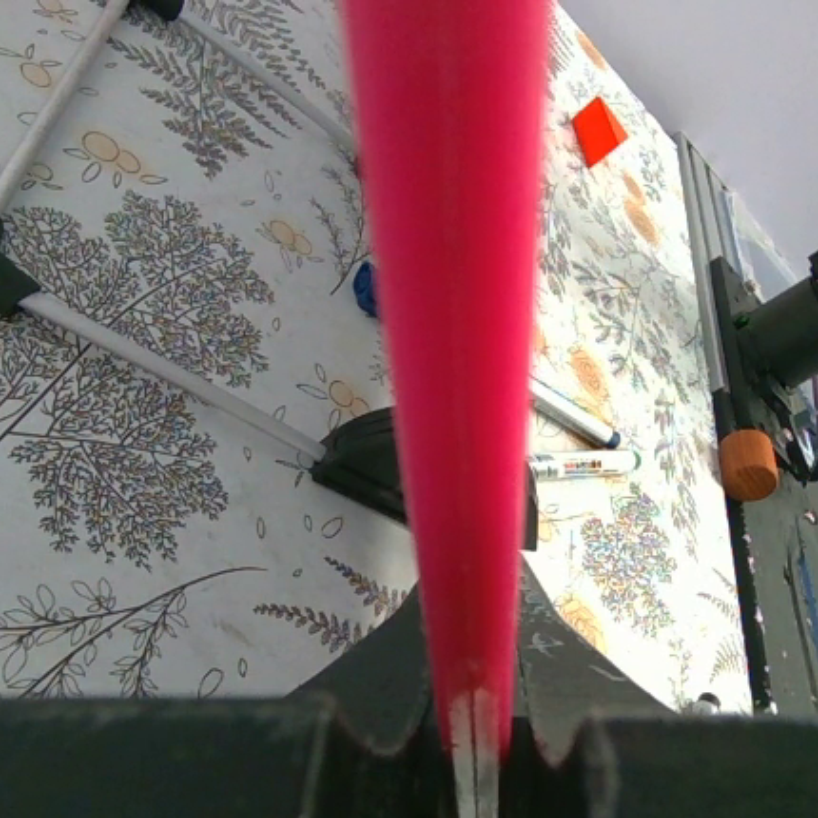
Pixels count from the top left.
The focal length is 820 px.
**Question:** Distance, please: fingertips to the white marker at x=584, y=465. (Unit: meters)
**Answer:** ~0.196 metres

